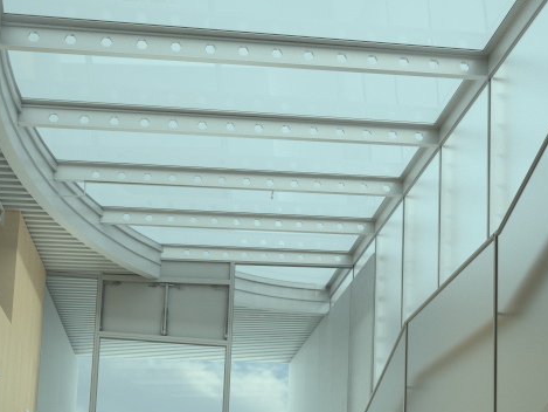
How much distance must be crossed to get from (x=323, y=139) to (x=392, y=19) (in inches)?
89.4

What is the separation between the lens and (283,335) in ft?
51.8

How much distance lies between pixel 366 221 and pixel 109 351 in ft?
14.4

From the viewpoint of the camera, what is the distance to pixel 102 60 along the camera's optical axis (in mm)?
10170

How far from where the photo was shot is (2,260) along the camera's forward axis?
12667 mm

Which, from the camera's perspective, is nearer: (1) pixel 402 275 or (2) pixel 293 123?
(2) pixel 293 123

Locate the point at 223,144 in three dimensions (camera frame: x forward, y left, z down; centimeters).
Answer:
(1212, 56, -66)

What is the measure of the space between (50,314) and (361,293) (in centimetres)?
471

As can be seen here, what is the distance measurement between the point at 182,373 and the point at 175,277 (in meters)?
1.51

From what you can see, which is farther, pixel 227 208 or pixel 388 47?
pixel 227 208

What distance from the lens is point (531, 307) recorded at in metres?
3.62

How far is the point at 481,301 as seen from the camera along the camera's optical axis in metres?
4.22

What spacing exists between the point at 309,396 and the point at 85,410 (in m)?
3.40

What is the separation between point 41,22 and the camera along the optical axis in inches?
373

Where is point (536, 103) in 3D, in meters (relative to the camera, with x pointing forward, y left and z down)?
(8.48, -2.19, -0.84)

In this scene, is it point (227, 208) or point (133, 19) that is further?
point (227, 208)

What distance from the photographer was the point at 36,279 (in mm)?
14602

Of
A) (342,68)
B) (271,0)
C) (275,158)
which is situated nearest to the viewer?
(271,0)

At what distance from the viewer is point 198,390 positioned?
15339mm

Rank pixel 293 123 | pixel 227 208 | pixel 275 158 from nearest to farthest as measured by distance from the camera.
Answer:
pixel 293 123, pixel 275 158, pixel 227 208

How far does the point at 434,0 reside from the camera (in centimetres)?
905

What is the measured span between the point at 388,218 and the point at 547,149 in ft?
33.8

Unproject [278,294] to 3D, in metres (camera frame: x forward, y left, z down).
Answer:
(16.03, -0.07, 1.40)
